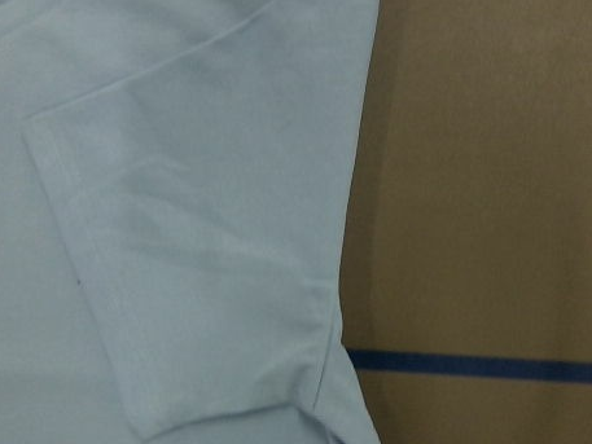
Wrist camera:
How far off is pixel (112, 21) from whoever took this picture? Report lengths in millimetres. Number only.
330

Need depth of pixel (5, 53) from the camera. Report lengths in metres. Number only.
0.340

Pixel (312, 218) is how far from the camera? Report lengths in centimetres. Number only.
29.6

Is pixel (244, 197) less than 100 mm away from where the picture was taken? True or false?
false

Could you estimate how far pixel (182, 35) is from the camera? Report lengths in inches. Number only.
12.7

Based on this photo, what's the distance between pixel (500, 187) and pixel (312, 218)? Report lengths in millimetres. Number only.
92

